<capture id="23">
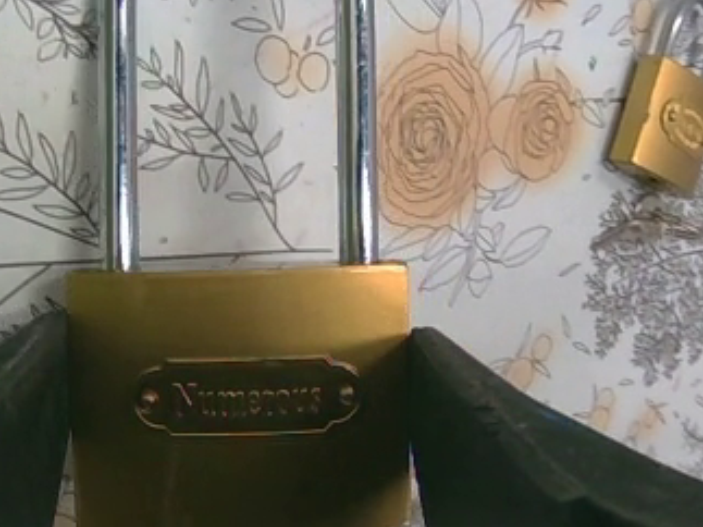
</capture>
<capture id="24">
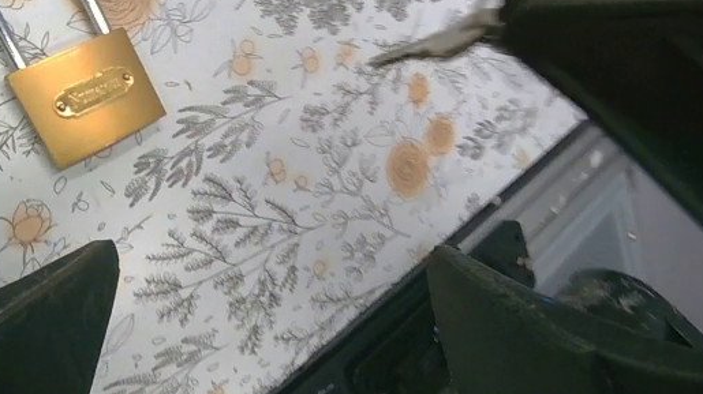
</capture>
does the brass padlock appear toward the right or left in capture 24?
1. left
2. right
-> 1
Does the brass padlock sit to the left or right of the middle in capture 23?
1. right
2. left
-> 2
